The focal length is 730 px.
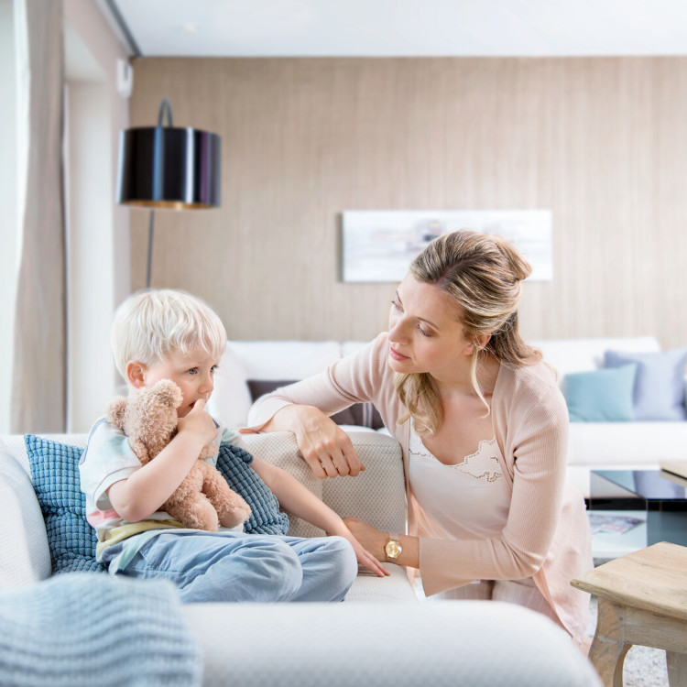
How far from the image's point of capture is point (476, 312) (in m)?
1.44

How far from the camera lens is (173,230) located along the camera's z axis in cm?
501

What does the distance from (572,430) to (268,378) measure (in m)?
1.60

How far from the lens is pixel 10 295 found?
2951mm

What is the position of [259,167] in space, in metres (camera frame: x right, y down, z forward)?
(-0.57, -1.21, 5.00)

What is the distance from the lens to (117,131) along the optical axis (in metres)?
4.61

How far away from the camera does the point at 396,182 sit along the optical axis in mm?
5035

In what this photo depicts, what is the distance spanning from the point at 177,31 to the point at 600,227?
3.08 m

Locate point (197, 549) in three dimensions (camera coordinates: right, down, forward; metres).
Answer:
(-0.23, 0.32, 1.13)

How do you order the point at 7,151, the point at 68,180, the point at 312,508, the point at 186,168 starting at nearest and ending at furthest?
1. the point at 312,508
2. the point at 7,151
3. the point at 186,168
4. the point at 68,180

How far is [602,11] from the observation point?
4.23 metres

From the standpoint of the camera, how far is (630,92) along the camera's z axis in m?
5.05

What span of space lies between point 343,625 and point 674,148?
5.27 metres

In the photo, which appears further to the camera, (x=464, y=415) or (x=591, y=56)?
(x=591, y=56)

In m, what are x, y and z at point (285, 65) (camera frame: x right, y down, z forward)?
(-0.40, -1.89, 4.96)

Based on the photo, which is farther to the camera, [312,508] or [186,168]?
[186,168]

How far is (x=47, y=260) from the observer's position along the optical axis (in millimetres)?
3064

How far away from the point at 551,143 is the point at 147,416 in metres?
4.47

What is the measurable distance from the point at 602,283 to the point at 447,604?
15.8 feet

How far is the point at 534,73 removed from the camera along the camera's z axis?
197 inches

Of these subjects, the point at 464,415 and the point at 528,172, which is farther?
the point at 528,172

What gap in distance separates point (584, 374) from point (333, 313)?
1.78 m

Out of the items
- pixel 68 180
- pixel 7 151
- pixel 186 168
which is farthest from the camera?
pixel 68 180
